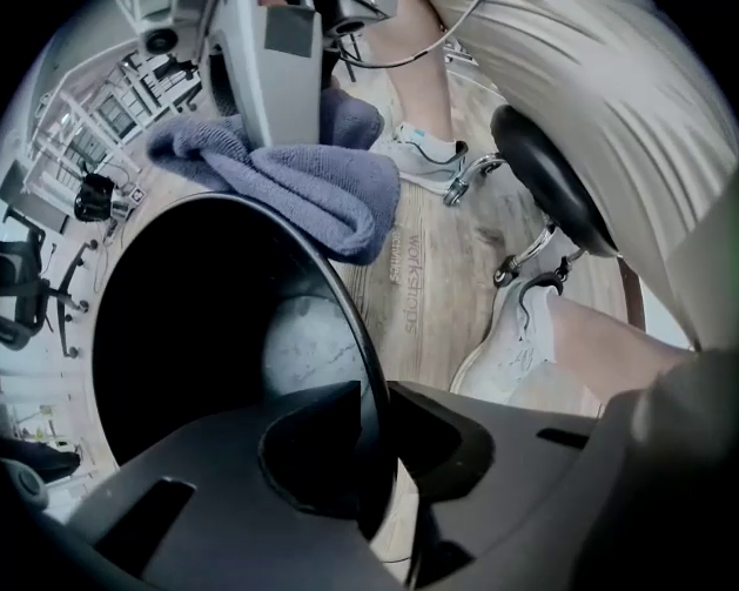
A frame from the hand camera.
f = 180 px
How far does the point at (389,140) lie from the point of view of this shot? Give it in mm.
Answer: About 295 mm
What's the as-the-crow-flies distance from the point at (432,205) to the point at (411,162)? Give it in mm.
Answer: About 103 mm
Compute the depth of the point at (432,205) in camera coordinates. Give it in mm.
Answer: About 360 mm
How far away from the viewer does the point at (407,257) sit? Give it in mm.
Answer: About 329 mm
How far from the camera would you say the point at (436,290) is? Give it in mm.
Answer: About 317 mm
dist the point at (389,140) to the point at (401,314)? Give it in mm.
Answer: About 353 mm
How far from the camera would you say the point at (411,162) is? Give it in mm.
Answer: About 313 mm
